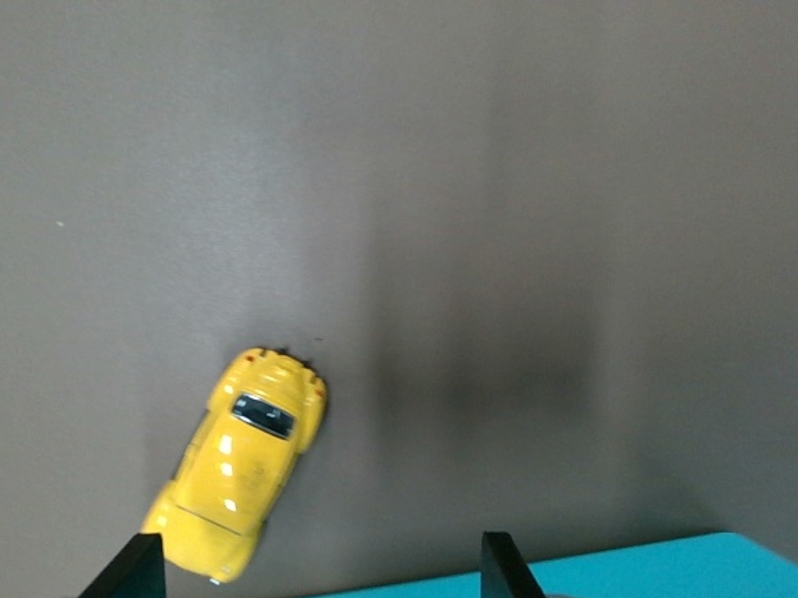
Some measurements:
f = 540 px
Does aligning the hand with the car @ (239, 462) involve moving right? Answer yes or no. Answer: No
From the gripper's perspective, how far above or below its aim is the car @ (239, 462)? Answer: 1.0 centimetres up
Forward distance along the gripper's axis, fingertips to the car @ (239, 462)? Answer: 4.5 centimetres
